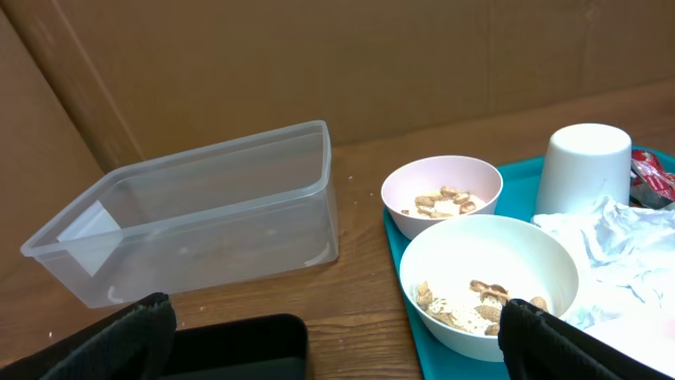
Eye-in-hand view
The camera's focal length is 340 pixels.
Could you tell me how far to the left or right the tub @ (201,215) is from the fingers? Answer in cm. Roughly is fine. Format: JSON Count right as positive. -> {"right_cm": -12}
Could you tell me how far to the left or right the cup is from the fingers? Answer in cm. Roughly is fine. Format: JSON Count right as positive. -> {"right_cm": 20}
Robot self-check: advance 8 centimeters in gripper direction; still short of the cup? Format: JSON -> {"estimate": true}
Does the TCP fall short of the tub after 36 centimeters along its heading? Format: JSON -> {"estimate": false}
